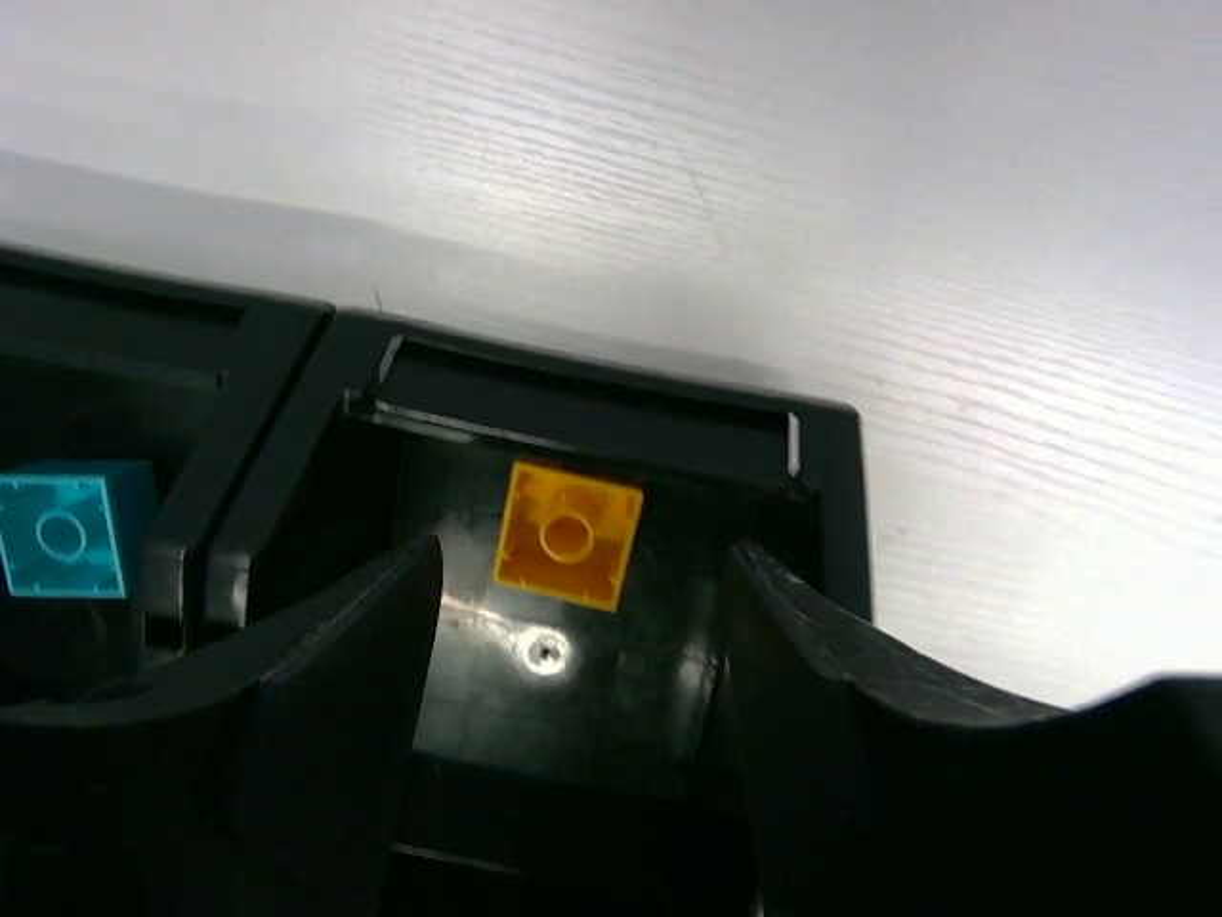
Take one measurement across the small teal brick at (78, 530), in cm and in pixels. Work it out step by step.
Actual size ≈ 3.5 cm
Opposite edges: (78, 461), (78, 597)
Size in pixels = 597 - 461 = 136 px
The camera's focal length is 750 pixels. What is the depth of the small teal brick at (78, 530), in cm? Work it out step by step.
Depth = focal length * actual size / size in pixels = 750 * 3.5 / 136 = 19.3 cm
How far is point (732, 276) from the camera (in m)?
0.186
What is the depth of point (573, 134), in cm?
17.9
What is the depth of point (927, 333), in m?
0.187
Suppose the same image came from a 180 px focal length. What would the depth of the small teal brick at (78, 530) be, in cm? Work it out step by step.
Depth = focal length * actual size / size in pixels = 180 * 3.5 / 136 = 4.6 cm
